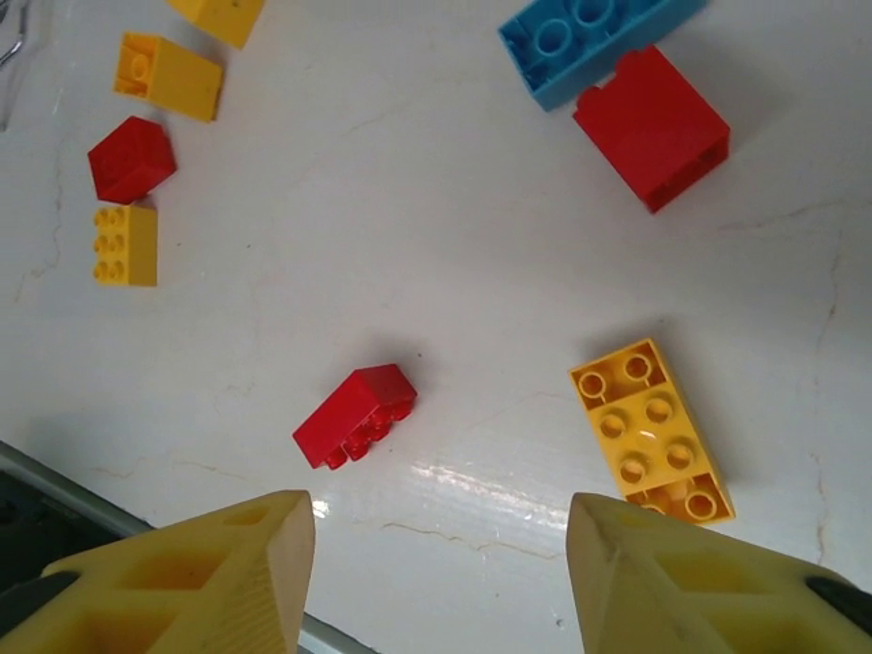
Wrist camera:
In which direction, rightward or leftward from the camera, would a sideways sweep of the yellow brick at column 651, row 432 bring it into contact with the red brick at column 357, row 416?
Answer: leftward
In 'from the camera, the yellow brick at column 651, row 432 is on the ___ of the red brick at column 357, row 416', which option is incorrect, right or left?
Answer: left
